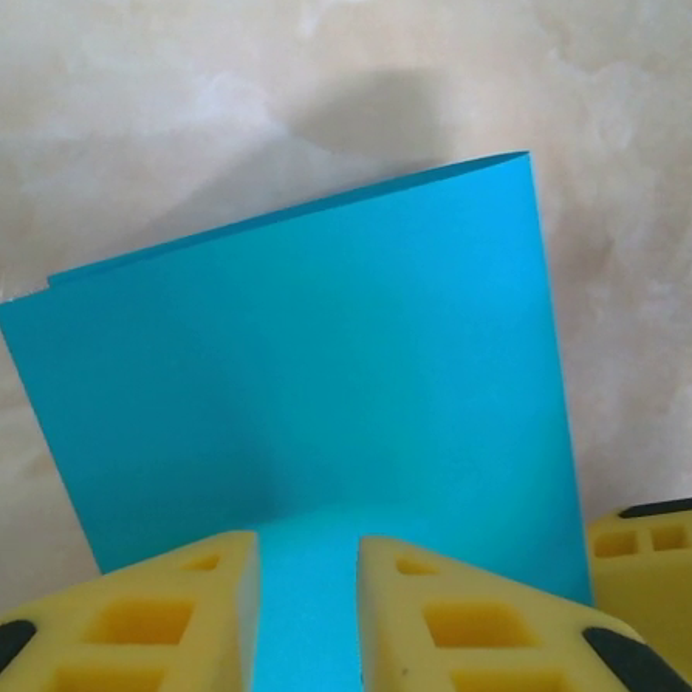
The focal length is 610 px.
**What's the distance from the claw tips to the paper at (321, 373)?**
29 mm.

